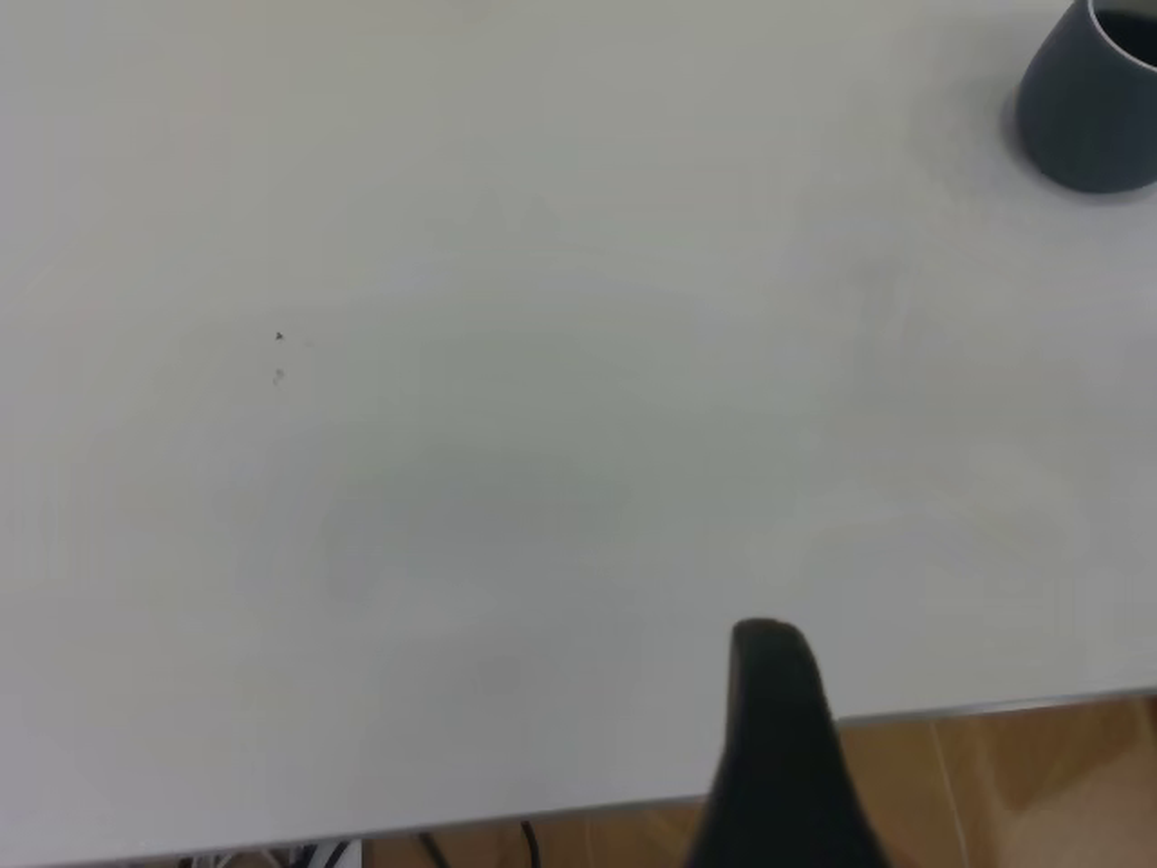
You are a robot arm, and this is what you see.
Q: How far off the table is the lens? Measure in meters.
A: Roughly 0.476 metres.
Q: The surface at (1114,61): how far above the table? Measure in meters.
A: Roughly 0.083 metres.
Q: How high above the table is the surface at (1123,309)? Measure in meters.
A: Roughly 0.000 metres.
